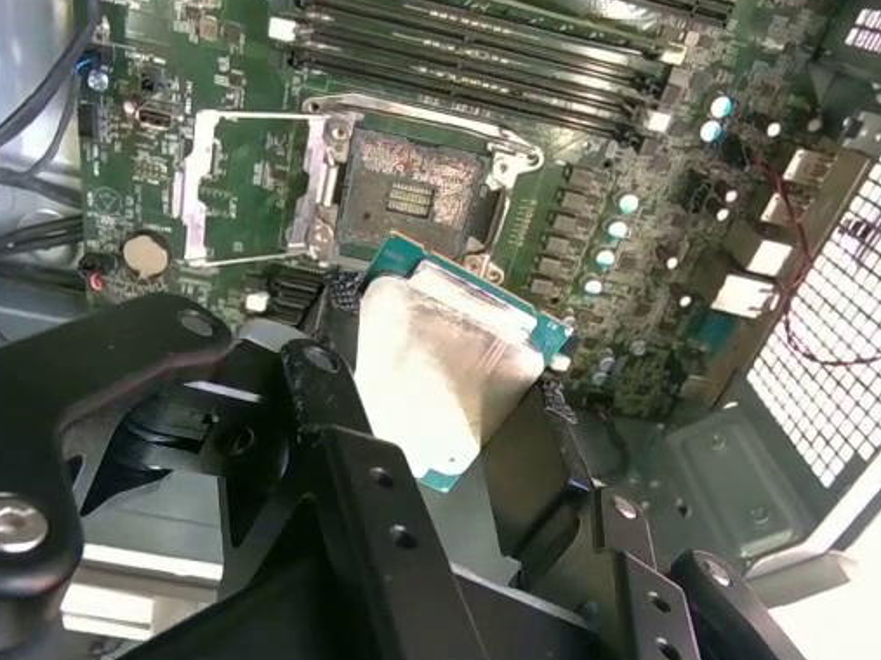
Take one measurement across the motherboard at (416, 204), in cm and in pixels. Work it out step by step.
Actual size ≈ 30.1 cm
Opposite edges: (86, 204), (782, 204)
Size in the image = 782 − 86 = 696 px
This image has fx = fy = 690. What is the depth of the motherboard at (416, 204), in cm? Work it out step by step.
Depth = focal length × actual size ÷ size in the image = 690 × 30.1 ÷ 696 = 29.8 cm
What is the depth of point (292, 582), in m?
0.075
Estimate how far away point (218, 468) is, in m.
0.106
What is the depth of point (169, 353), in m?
0.094
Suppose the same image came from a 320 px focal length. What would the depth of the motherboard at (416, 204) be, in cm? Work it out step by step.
Depth = focal length × actual size ÷ size in the image = 320 × 30.1 ÷ 696 = 13.8 cm
